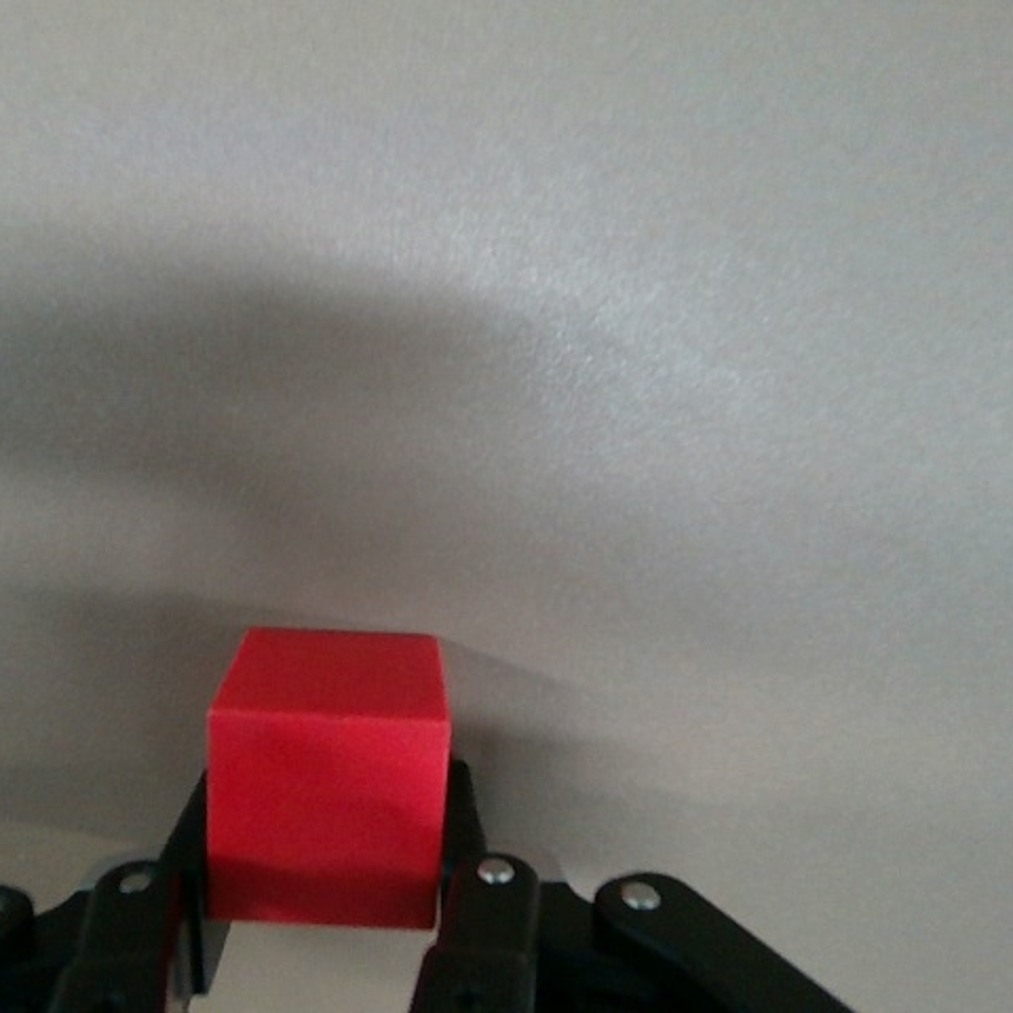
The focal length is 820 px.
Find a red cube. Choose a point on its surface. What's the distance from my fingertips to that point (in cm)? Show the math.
Where the fingertips would meet: at (335, 807), depth ≈ 16.4 cm
Red cube: at (330, 722), depth ≈ 11.7 cm
Ahead = object depth − fingertip depth = 11.7 − 16.4 = -4.7 cm
Right of the fingertips ≈ 0.2 cm
Down from the fingertips ≈ -2.9 cm
Distance = √(ahead² + right² + down²) = √((-4.7)² + 0.2² + (-2.9)²) = 5.5 cm
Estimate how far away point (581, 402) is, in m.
0.138
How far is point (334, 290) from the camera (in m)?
0.134
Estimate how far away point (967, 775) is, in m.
0.152
